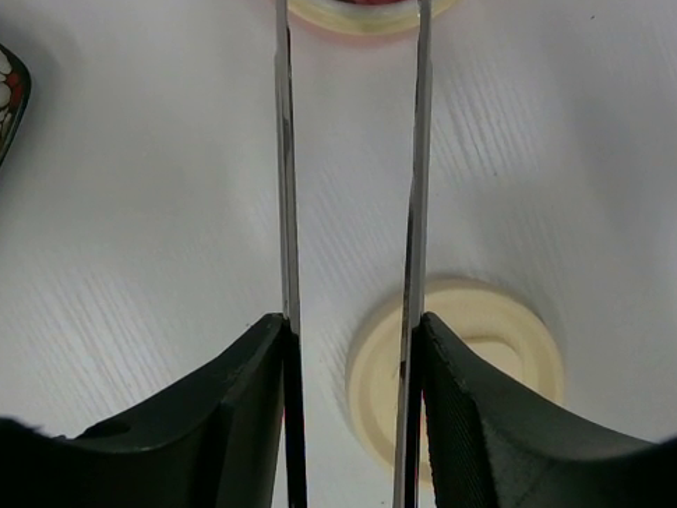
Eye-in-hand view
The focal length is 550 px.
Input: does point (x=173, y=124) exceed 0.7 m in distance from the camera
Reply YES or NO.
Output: NO
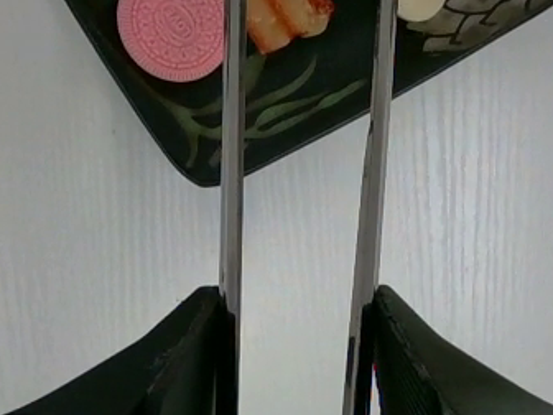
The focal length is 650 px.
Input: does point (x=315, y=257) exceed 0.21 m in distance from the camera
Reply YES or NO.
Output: YES
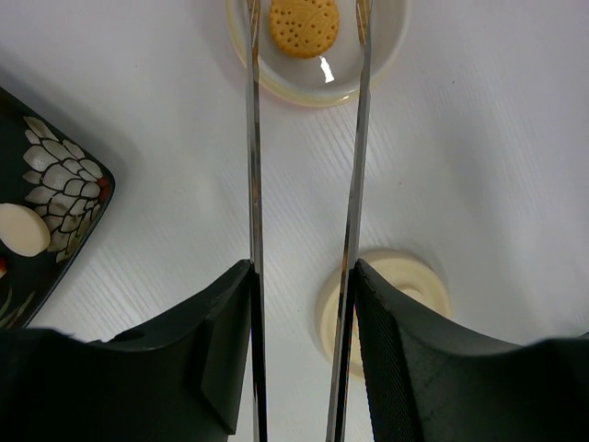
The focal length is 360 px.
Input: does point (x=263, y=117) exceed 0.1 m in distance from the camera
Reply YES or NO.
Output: YES
